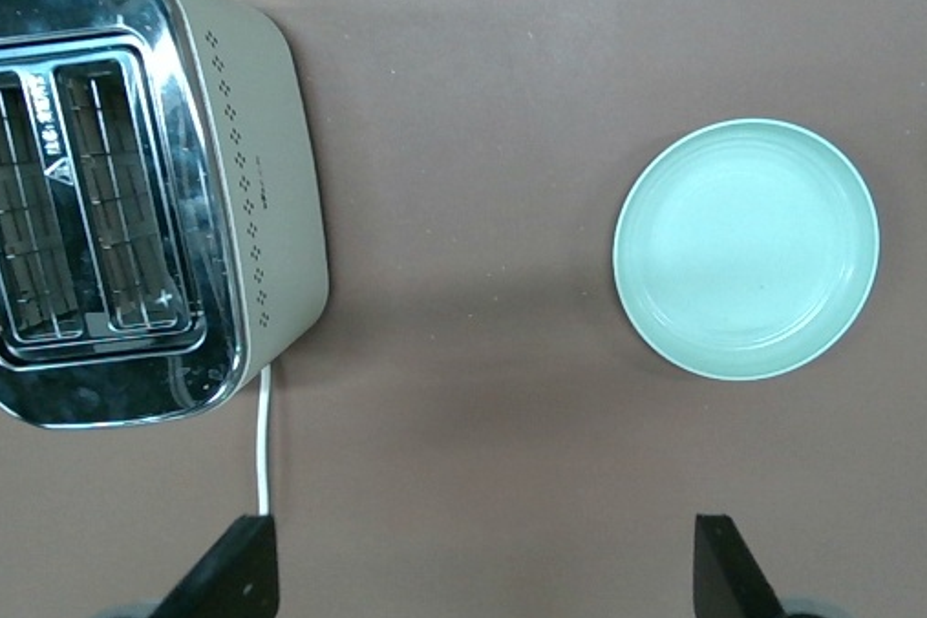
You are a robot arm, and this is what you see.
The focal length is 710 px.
Query: side-to-side offset of the toaster at (134, 253) from fingertips
Give it in inches.
Result: Left: 8.5 inches
Query: how should u move the fingers to reach the blue plate at (748, 231) (side, height, depth)
Give it in inches.
Result: Right: 6.9 inches, then up: 2.1 inches, then forward: 15.2 inches
Query: In the robot's wrist image, does the tool tip move up or down to aim at the toaster at (134, 253)?
Result: Up
